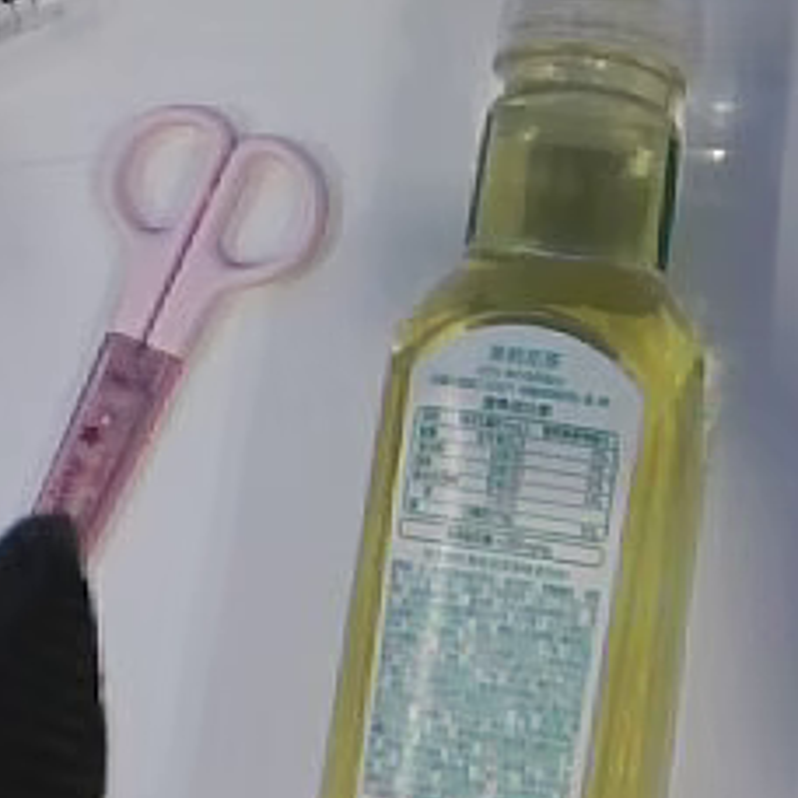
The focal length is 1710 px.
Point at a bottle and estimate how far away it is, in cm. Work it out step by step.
Location: (523, 582)
Opposite edges: (368, 500), (693, 552)
Span in the image = sqrt((693 - 368)^2 + (552 - 500)^2) = 329 px
Real span ≈ 6.2 cm
Distance from the camera = focal length * real span / span in the image = 1710 * 6.2 / 329 = 32.2 cm
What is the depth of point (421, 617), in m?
0.303
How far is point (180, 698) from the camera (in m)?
0.368
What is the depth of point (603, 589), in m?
0.300
